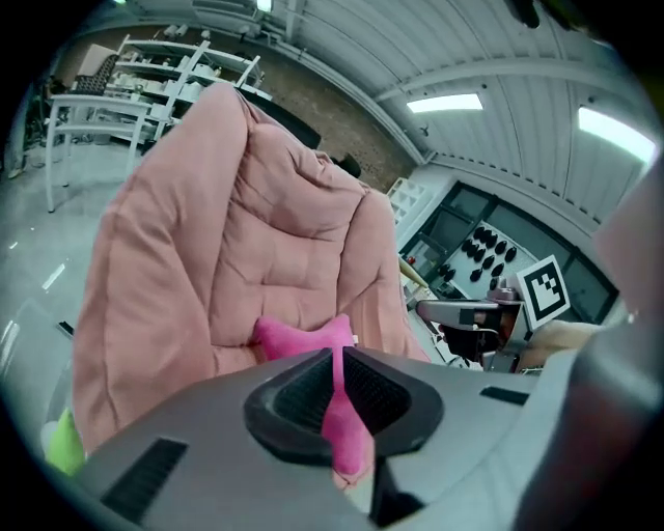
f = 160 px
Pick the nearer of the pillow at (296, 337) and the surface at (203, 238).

the surface at (203, 238)

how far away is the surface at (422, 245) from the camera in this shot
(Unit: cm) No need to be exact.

317 centimeters

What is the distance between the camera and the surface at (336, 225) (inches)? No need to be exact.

18 inches

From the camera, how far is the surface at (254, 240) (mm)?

312 millimeters

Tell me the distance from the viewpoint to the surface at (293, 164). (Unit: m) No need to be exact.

0.30 meters

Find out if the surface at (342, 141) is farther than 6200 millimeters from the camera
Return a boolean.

false

